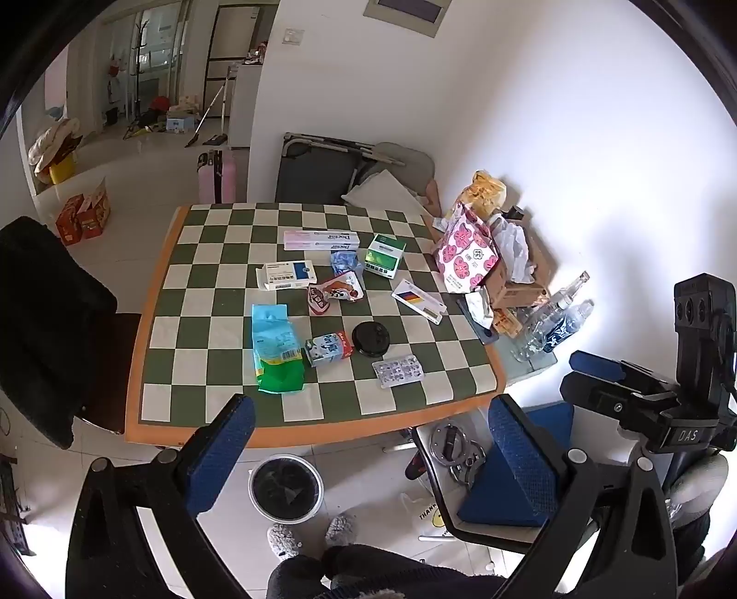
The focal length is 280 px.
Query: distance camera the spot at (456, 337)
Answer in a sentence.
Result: It's about 722 millimeters away.
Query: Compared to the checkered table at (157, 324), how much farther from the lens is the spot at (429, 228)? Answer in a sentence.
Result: Depth difference is 512 millimeters.
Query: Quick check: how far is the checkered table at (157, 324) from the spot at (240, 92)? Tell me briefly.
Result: Around 2638 millimeters, point to point.
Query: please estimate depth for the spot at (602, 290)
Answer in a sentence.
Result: It's about 626 millimeters away.
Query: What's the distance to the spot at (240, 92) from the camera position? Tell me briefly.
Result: Roughly 1838 millimeters.
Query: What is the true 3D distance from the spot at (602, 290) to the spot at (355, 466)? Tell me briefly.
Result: approx 1159 millimeters
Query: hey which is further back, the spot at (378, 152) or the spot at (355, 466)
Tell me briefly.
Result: the spot at (378, 152)
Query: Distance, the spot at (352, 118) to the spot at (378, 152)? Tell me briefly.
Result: approx 240 millimeters
